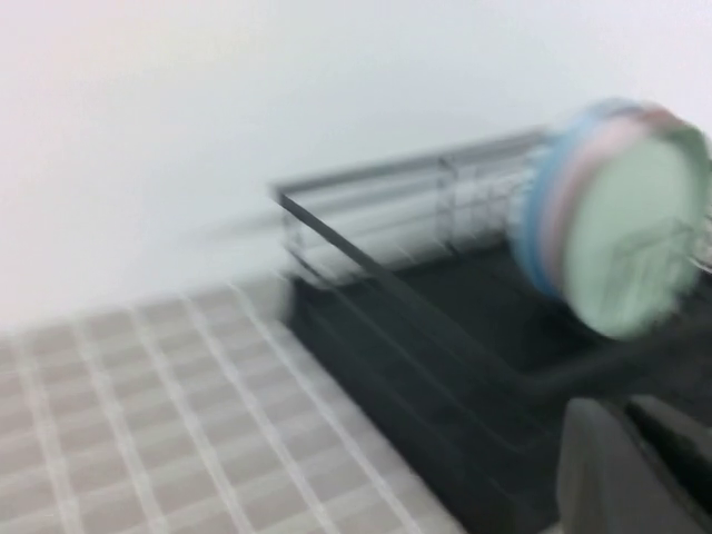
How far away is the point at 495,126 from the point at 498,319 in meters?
0.20

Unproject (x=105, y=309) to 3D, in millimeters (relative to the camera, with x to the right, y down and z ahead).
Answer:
(-219, 30, 600)

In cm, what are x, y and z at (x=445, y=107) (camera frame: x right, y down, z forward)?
(9.0, -16.3, 64.9)

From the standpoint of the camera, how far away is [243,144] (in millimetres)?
578

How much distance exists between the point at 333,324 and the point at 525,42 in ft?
1.09

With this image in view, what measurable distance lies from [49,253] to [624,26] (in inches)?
23.43

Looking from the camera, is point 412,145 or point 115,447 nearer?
point 115,447

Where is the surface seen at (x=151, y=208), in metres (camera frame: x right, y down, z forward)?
(-0.170, -0.057, 0.572)

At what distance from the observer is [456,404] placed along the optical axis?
1.644 ft

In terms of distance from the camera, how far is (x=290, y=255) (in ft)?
2.15

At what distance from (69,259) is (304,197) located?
0.21 m

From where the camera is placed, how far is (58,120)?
508 mm

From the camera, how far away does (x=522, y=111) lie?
27.26 inches

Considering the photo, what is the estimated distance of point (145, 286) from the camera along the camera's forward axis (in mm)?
605

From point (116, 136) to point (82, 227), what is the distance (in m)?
0.08

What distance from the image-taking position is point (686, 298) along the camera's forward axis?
2.095ft

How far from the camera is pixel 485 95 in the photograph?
66.3 cm

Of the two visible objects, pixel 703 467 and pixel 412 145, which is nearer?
pixel 703 467

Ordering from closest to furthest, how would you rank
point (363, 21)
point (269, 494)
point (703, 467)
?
point (703, 467), point (269, 494), point (363, 21)

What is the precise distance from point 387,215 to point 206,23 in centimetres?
25.8

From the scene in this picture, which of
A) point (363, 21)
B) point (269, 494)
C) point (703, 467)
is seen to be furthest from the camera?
point (363, 21)

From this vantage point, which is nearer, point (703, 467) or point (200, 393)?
point (703, 467)

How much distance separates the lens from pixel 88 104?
51.2 centimetres
